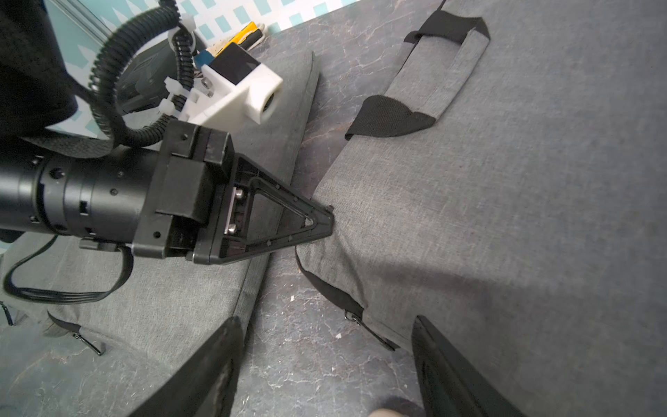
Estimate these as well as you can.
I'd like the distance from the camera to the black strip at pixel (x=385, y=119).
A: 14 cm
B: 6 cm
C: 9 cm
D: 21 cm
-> D
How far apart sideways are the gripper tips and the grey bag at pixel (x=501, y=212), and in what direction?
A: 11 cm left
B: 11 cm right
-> B
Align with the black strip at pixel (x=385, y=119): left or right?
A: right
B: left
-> A
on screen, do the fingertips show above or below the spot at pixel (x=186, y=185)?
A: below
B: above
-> A
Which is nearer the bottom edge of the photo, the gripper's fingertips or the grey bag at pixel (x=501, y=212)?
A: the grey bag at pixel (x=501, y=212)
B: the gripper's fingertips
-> B
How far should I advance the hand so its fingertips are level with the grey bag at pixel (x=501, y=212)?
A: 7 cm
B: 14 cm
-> A
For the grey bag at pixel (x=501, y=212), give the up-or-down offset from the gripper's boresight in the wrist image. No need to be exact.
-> 2 cm up
